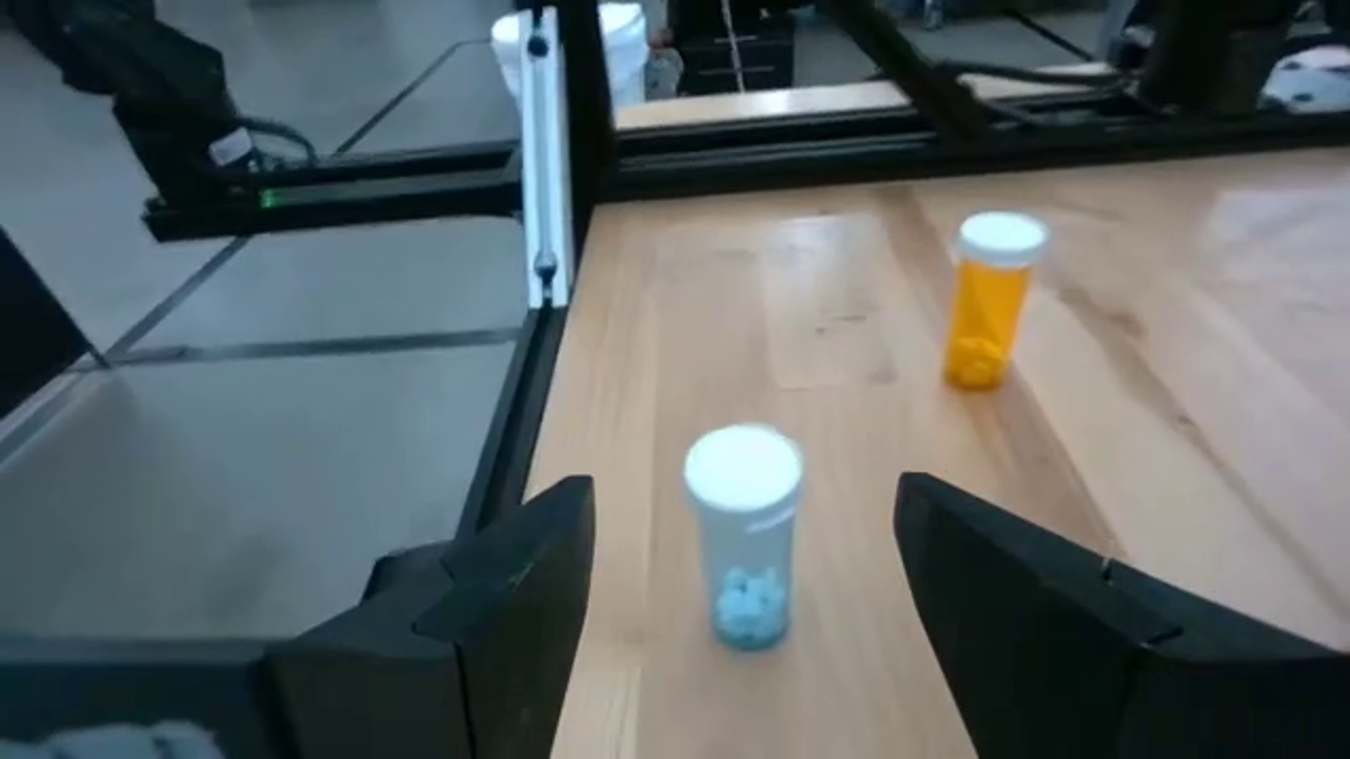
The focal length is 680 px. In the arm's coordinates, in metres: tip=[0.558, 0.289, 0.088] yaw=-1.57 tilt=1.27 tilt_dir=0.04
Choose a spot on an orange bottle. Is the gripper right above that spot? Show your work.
Orange bottle: at (992, 296)
Going straight down, the gripper lands at: (769, 751)
Gap right in the picture ≈ 0.089 m
Gap up in the picture ≈ 0.124 m
Picture right, in the arm's axes = (cos(yaw), sin(yaw)) = (cos(-1.57), sin(-1.57)) = (0.001, -1.000)
Picture up, in the arm's axes = (-sin(yaw), cos(yaw)) = (1.000, 0.001)
Move = gap right × picture right + gap up × picture up = 0.089 × (0.001, -1.000) + 0.124 × (1.000, 0.001) = (0.124, -0.089) m
Target = tip + move = (0.558, 0.289) + (0.124, -0.089) = (0.682, 0.200) m
Distance to move = √(0.124² + (-0.089)²) = 0.153 m
Lined up (within 0.02 m)? 0.153 ≥ 0.02, so no
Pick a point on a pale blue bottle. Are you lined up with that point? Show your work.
Pale blue bottle: at (741, 534)
Going straight down, the gripper lands at: (769, 751)
Gap right in the picture ≈ -0.002 m
Gap up in the picture ≈ 0.025 m
Picture right, in the arm's axes = (cos(yaw), sin(yaw)) = (cos(-1.57), sin(-1.57)) = (0.001, -1.000)
Picture up, in the arm's axes = (-sin(yaw), cos(yaw)) = (1.000, 0.001)
Move = gap right × picture right + gap up × picture up = -0.002 × (0.001, -1.000) + 0.025 × (1.000, 0.001) = (0.025, 0.002) m
Target = tip + move = (0.558, 0.289) + (0.025, 0.002) = (0.583, 0.291) m
Distance to move = √(0.025² + 0.002²) = 0.025 m
Lined up (within 0.02 m)? 0.025 ≥ 0.02, so no
